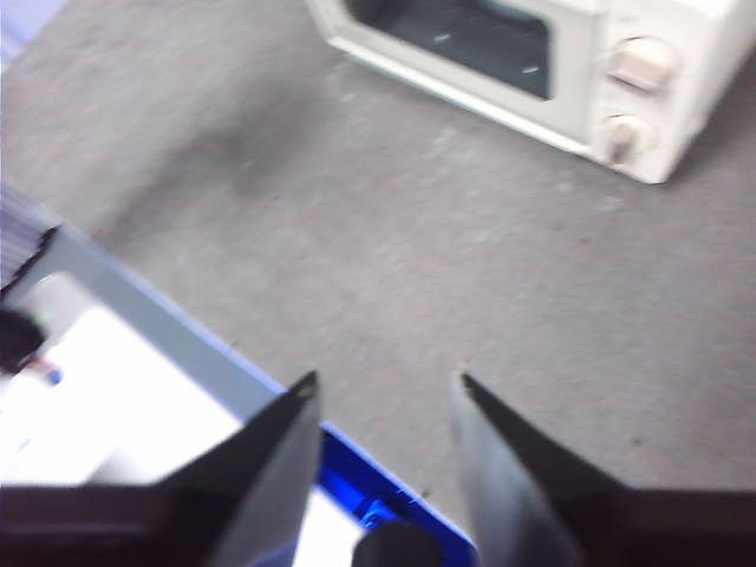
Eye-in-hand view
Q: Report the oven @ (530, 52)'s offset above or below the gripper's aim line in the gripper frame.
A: It's 87 mm up.
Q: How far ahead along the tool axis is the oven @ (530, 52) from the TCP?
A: Estimated 317 mm.
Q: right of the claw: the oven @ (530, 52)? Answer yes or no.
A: yes
